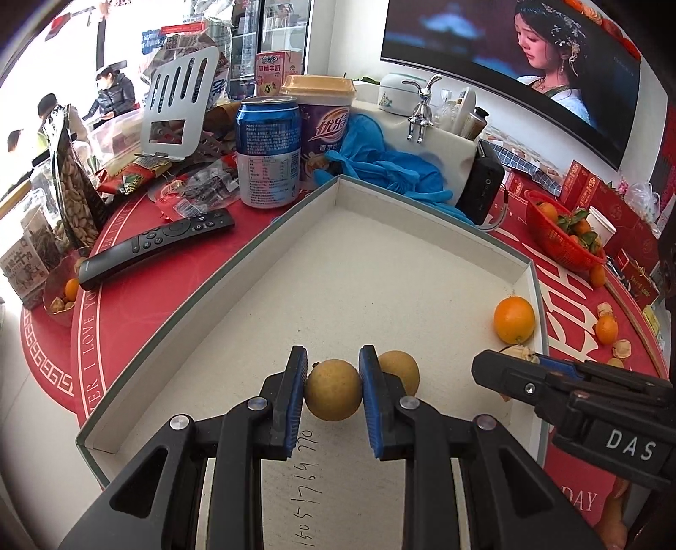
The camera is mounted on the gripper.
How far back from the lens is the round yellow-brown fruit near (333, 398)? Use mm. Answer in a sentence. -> The camera's distance to the round yellow-brown fruit near (333, 398) comes out to 96 mm.
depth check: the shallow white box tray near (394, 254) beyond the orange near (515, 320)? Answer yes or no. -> Yes.
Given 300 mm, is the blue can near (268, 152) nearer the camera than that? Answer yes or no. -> Yes.
